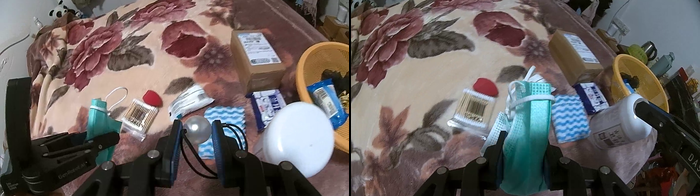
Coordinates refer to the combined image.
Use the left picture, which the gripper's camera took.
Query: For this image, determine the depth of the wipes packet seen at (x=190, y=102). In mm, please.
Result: 329mm
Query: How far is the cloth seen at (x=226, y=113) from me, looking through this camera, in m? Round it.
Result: 0.30m
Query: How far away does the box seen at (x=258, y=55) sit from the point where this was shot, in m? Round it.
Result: 0.32m
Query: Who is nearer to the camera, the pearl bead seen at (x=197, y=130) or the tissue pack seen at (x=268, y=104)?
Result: the pearl bead
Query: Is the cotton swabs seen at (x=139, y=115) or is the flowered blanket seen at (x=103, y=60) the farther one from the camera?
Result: the flowered blanket
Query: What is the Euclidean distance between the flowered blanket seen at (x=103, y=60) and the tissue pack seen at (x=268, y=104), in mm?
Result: 693mm
